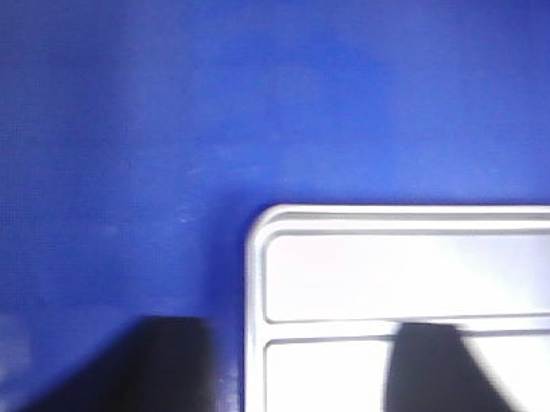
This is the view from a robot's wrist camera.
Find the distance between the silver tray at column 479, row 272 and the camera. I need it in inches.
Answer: Its depth is about 10.1 in.
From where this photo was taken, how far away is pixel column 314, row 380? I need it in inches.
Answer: I'd say 10.0 in.
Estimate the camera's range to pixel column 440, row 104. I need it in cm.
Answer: I'd estimate 28.8 cm.
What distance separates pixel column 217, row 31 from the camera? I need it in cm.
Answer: Pixel column 217, row 31 sits about 28.6 cm away.
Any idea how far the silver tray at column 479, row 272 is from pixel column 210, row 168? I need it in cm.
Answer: It's about 11.2 cm.
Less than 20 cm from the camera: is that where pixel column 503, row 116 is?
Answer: No
